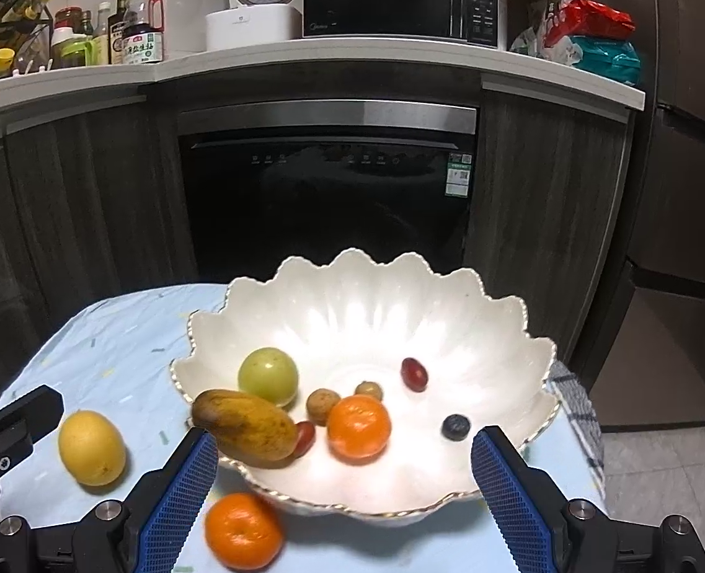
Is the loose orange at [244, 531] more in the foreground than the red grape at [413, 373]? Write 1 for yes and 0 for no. 1
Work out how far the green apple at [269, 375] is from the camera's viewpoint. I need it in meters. 0.27m from the camera.
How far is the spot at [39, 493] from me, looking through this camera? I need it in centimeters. Approximately 19cm.
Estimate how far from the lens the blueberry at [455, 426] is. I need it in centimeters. That's 26cm.
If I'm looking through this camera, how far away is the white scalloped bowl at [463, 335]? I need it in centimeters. Somewhere near 34cm.
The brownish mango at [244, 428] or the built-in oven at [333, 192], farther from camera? The built-in oven, it's more distant.
